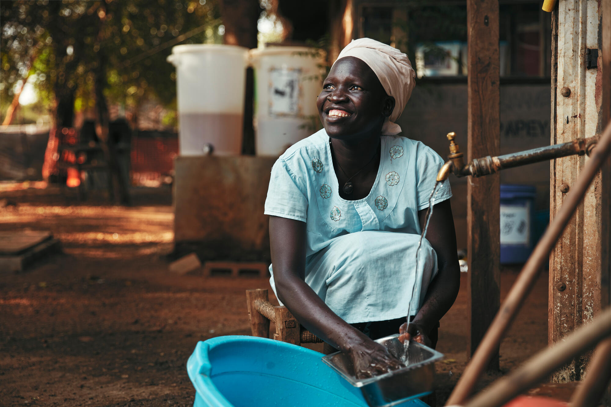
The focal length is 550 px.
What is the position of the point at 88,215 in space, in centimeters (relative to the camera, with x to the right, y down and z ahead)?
(-365, 21, 930)

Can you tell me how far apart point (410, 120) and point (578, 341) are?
5124 millimetres

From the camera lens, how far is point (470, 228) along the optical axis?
101 inches

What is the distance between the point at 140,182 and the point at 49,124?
45.2 ft

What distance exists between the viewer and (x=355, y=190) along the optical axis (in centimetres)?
189

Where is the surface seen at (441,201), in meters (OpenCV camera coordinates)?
(0.45, -0.01, 1.82)

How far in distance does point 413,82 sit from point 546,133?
13.8 feet

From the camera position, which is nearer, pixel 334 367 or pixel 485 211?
pixel 334 367

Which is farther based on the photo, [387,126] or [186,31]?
[186,31]

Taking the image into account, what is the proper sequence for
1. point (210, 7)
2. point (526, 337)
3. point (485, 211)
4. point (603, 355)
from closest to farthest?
point (603, 355), point (485, 211), point (526, 337), point (210, 7)

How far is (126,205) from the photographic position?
10617 millimetres

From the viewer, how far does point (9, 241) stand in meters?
5.69

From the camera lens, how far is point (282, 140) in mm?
5375

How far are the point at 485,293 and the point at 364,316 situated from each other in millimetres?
1125

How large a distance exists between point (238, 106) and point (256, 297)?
372 cm

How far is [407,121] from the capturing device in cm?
566

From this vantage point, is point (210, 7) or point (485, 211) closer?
point (485, 211)

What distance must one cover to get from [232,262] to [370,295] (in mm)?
3736

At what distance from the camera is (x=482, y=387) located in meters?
2.53

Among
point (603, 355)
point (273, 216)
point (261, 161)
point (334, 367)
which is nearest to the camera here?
point (603, 355)

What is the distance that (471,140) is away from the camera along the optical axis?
2.52 metres

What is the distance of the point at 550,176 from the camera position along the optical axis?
2.00 meters

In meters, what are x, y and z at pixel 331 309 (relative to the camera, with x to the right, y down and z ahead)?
(0.08, 0.31, 1.65)
